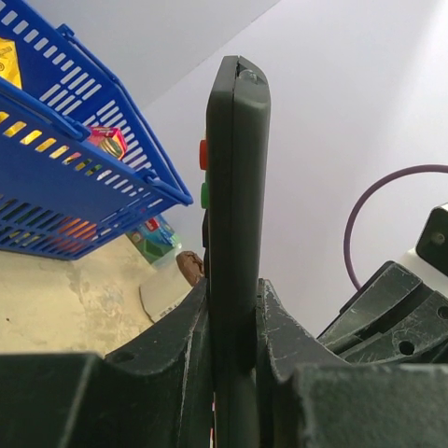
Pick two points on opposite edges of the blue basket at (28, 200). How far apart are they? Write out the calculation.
Actual size ≈ 33.0 cm
Edges: (72, 33), (72, 259)
Size in the image = 259 - 33 = 226 px
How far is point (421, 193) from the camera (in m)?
0.77
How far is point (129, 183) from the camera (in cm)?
44.6
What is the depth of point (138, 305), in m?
0.66
